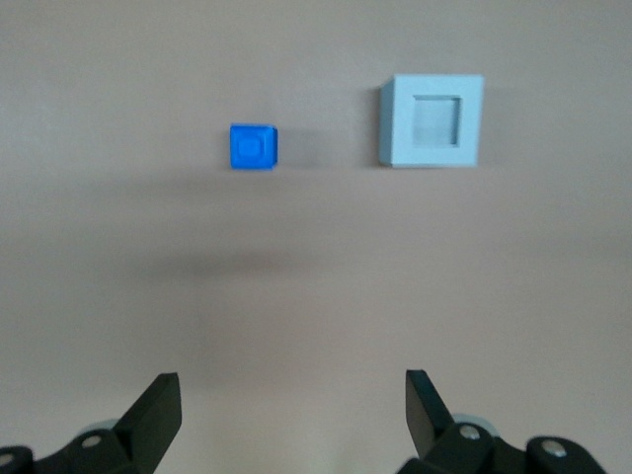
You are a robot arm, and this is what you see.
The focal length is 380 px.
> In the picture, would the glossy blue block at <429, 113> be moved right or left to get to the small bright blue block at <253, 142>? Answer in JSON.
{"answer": "left"}
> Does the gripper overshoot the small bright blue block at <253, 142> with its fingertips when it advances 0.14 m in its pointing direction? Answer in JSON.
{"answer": false}
